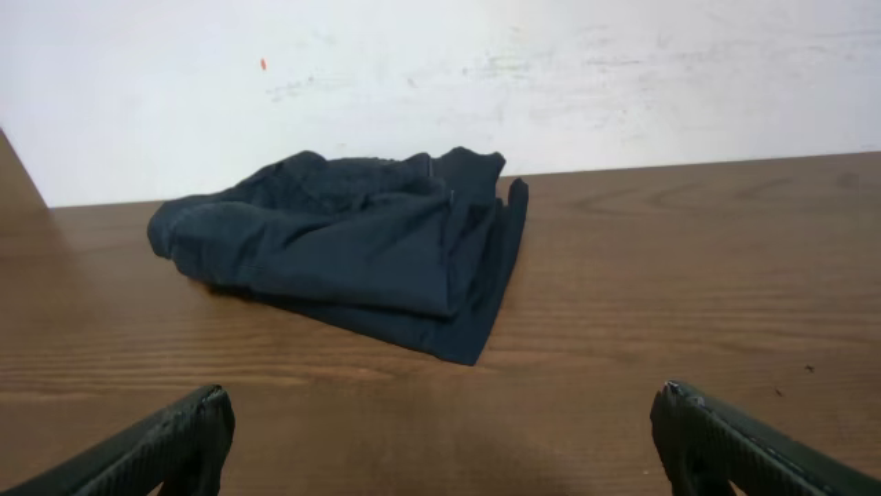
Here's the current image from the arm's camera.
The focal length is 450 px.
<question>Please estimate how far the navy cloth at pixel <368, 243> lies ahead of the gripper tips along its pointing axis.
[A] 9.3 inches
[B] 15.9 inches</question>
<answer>A</answer>
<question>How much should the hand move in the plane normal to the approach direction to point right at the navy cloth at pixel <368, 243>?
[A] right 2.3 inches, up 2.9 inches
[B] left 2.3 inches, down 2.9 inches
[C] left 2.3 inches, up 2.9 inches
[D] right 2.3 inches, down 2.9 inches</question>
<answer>B</answer>
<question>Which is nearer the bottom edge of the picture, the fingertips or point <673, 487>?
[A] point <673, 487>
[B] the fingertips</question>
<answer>A</answer>
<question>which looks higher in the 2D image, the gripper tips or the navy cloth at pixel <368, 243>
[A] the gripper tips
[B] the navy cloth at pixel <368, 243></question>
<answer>B</answer>
